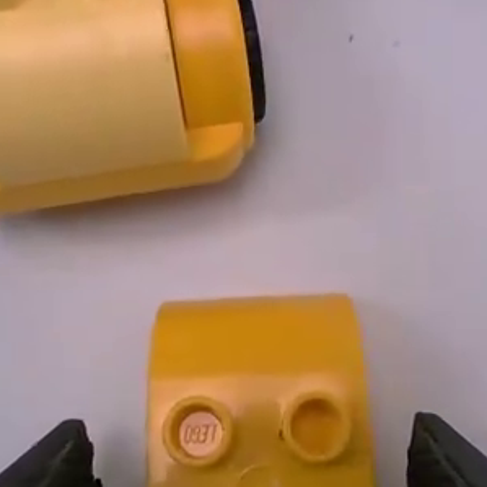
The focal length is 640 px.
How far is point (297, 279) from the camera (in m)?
0.118
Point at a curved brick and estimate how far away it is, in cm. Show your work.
Position in the image: (259, 359)
Endpoints: (147, 448), (372, 448)
Span in pixels = 372 − 147 = 225 px
Physical span ≈ 3.1 cm
Depth = focal length × physical span ÷ span in pixels = 640 × 3.1 ÷ 225 = 8.8 cm
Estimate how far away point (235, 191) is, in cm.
12.6
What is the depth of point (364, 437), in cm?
8.7
